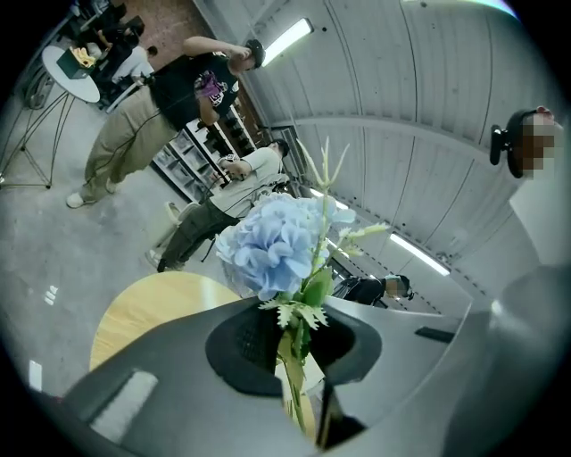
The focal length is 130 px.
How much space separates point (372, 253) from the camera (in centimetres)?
372.7

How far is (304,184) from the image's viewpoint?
13.131 ft

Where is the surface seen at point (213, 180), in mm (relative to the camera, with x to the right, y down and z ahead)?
(-1538, -962, 2524)

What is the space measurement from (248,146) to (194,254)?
7.557 feet

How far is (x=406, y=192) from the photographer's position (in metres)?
1.637

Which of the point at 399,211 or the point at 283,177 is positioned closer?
the point at 283,177

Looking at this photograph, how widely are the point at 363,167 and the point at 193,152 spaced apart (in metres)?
3.097

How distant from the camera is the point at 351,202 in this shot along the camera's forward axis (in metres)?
3.047

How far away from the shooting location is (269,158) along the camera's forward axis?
100.0 centimetres

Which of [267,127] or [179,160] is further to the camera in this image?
[267,127]

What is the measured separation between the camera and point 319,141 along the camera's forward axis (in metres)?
2.462

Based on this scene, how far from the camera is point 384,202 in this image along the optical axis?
217.7cm

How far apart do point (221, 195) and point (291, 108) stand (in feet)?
8.713

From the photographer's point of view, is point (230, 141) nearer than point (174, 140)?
No

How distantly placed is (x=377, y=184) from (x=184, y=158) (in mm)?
3525

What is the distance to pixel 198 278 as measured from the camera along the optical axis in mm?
379

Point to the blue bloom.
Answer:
(278,245)

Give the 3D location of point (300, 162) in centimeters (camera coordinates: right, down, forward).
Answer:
(31.2, -163.0, 318.5)
